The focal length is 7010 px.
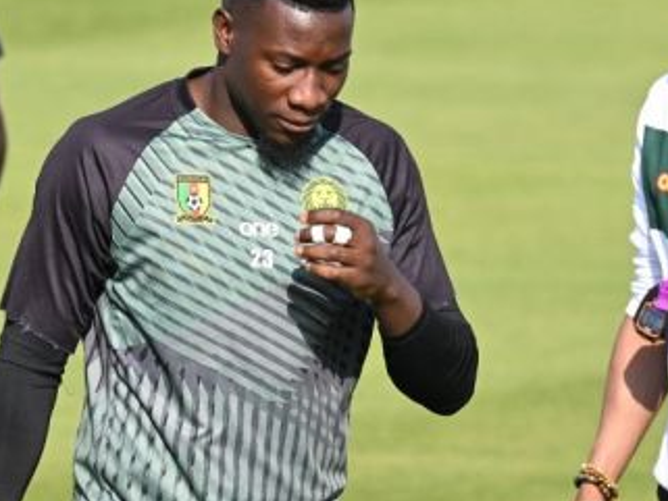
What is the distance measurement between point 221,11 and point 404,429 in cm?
1653

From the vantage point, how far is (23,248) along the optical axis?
13.9 meters

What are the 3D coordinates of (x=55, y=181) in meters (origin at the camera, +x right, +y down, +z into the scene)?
(-0.55, -0.14, 13.84)

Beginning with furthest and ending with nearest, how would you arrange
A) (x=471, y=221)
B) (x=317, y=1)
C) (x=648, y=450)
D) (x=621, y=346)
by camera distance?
(x=471, y=221)
(x=648, y=450)
(x=621, y=346)
(x=317, y=1)

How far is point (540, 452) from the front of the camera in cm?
2920

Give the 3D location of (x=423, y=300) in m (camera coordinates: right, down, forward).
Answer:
(0.18, 0.10, 13.88)

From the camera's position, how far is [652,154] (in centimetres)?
1590

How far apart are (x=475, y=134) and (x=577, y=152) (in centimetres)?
147

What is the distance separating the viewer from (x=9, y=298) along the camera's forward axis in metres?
14.0

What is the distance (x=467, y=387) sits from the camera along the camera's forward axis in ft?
46.3

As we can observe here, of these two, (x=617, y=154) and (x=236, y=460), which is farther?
(x=617, y=154)

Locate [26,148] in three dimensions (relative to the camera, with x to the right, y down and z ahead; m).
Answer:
(-1.97, -0.65, 44.78)

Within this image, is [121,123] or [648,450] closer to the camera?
[121,123]

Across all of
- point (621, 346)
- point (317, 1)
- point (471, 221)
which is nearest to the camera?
point (317, 1)

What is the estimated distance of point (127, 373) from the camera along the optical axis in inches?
547

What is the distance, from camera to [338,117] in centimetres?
1426

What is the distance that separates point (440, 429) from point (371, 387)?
6.25ft

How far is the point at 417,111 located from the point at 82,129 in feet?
111

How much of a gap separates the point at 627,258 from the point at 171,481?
24544 mm

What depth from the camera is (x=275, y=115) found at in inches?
538

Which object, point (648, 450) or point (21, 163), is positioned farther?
point (21, 163)

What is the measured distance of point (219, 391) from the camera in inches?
546

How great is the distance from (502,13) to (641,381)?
4130cm
